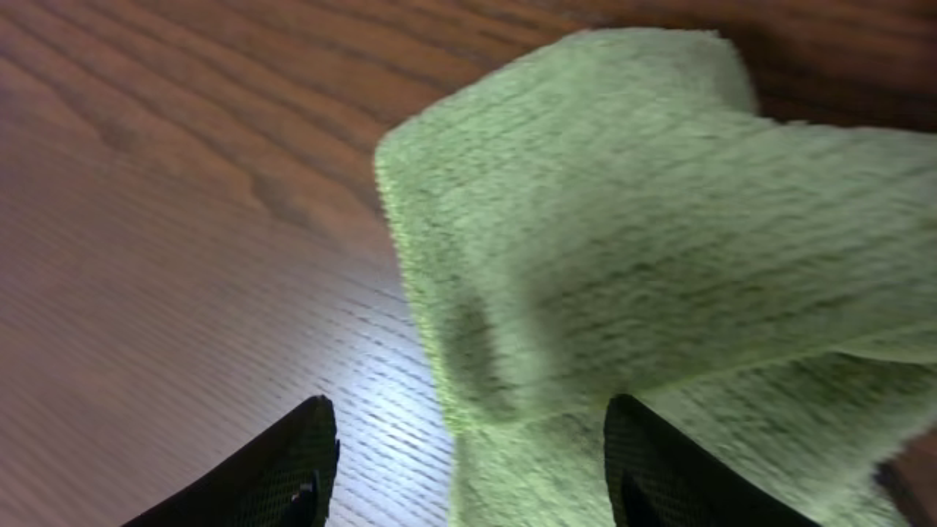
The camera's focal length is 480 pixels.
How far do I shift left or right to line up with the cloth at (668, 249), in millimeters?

Right by 40 millimeters.

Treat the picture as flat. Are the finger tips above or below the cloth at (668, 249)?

Below.

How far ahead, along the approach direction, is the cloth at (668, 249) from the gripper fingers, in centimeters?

1.5 centimeters.

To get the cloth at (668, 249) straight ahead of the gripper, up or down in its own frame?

Up.

